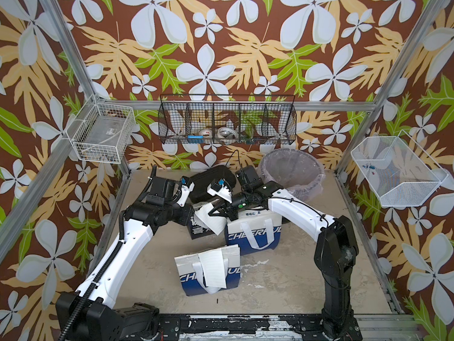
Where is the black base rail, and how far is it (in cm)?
(257, 327), 76.4 cm
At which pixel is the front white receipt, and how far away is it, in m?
(212, 262), 0.678 m
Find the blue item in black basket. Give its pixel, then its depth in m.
(192, 138), 0.910 m
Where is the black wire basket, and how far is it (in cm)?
(188, 118), 98.1 cm
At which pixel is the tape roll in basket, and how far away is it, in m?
(227, 134), 0.992 m
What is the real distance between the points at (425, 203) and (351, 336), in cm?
49.9
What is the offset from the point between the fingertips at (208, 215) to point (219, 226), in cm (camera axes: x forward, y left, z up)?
1.5, -4.0, -4.3
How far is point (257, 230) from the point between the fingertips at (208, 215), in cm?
18.3
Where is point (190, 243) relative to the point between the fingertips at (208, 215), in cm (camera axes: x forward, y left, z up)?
15.0, 8.8, -13.6
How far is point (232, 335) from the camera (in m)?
0.744
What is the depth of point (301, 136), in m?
1.101
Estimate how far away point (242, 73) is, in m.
0.863
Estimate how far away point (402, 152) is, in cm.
82.6
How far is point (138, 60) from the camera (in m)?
0.835
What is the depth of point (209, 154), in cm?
119.2
